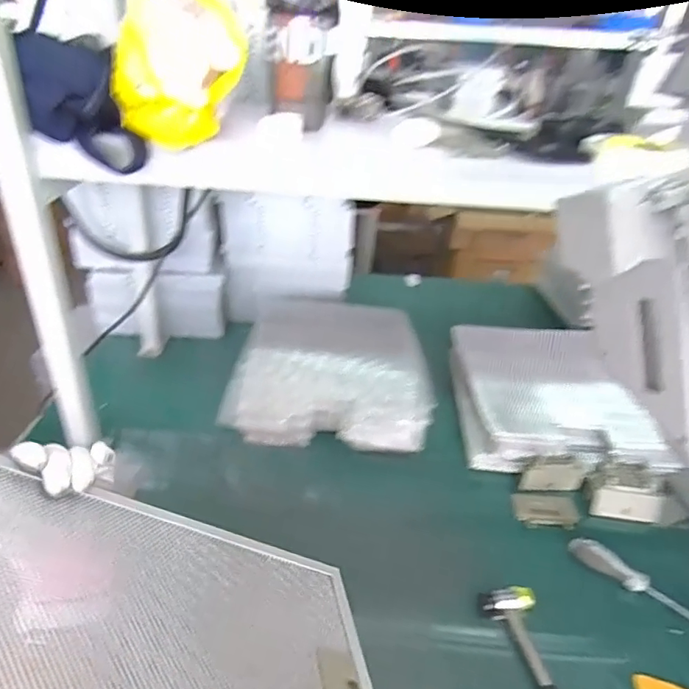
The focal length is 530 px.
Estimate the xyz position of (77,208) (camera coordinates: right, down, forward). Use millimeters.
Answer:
(-455, -230, 884)

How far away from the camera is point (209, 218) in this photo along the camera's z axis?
997mm

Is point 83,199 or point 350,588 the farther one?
point 350,588

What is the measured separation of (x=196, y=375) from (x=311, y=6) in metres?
0.72

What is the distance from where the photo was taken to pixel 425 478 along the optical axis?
1.08 meters

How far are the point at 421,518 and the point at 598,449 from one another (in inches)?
15.87

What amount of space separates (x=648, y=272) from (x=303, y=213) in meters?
0.77

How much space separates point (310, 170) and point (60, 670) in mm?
867

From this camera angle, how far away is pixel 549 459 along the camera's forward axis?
783 mm

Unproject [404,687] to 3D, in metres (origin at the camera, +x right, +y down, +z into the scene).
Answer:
(0.123, 0.707, 1.049)

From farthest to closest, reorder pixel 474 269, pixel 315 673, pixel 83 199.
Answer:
pixel 474 269
pixel 83 199
pixel 315 673

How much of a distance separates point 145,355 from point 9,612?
2.463 feet

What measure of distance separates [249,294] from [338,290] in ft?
0.61

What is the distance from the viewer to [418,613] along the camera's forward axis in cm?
107.5

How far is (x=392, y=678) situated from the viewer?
3.475 feet

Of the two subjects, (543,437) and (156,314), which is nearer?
(543,437)

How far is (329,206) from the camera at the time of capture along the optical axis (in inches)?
40.53

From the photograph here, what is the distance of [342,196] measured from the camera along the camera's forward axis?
39.69 inches

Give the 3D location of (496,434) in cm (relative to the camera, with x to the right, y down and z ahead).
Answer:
(22.6, 13.6, 79.9)

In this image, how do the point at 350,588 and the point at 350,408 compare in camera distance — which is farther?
the point at 350,588

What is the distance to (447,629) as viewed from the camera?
1056mm

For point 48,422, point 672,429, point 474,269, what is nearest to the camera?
point 672,429

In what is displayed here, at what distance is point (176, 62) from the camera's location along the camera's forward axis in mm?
504
